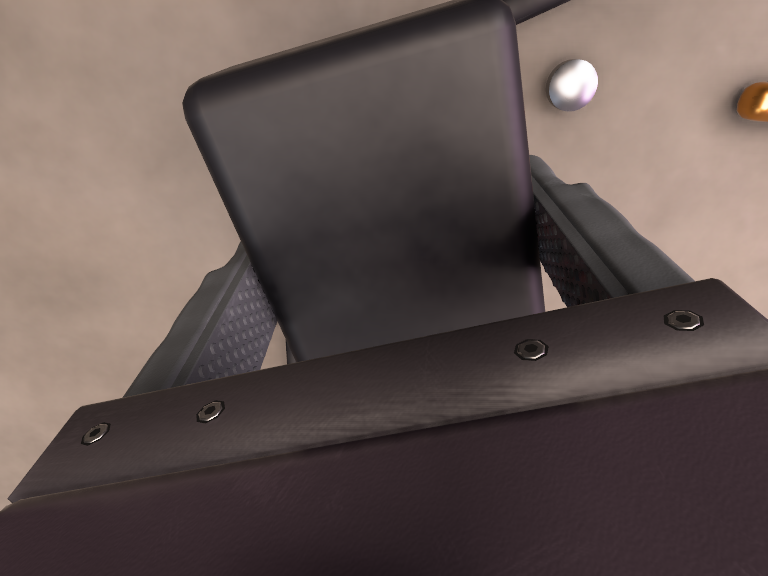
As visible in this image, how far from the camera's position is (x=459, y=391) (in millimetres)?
65

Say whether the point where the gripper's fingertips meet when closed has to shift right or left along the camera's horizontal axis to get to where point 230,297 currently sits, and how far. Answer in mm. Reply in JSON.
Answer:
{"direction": "left", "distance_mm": 48}

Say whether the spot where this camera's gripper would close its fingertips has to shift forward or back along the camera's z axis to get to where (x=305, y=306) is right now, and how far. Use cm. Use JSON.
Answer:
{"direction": "back", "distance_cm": 3.1}

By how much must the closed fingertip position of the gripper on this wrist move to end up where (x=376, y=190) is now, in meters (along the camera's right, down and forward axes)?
(-0.006, 0.000, -0.052)

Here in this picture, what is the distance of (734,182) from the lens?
11.38 inches

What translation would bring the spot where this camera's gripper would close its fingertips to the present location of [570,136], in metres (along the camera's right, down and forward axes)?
(0.105, -0.061, 0.092)

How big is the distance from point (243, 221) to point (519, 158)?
0.262 feet

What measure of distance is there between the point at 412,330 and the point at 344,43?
3.41 inches

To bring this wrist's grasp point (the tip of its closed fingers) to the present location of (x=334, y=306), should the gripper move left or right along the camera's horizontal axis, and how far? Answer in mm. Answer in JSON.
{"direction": "left", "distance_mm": 20}

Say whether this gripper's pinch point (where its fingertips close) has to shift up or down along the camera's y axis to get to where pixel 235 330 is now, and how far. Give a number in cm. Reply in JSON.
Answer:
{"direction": "down", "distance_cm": 3.9}

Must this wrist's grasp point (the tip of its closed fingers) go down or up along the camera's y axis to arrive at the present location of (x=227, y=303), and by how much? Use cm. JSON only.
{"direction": "down", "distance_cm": 3.1}

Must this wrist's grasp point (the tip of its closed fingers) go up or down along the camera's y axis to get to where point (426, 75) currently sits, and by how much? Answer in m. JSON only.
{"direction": "up", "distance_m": 0.025}

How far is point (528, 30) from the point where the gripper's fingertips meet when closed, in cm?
14.8

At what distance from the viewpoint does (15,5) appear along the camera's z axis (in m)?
0.24

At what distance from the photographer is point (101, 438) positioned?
0.08 metres

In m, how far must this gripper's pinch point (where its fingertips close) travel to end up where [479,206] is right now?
0.06

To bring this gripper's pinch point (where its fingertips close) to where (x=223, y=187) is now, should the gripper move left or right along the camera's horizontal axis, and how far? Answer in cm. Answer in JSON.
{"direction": "left", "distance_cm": 4.9}

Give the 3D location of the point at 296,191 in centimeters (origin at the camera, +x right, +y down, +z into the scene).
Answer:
(-2.5, -2.7, 13.2)

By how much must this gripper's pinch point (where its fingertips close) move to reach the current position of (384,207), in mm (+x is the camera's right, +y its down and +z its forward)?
(-4, 4, -49)

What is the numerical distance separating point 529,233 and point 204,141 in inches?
3.74
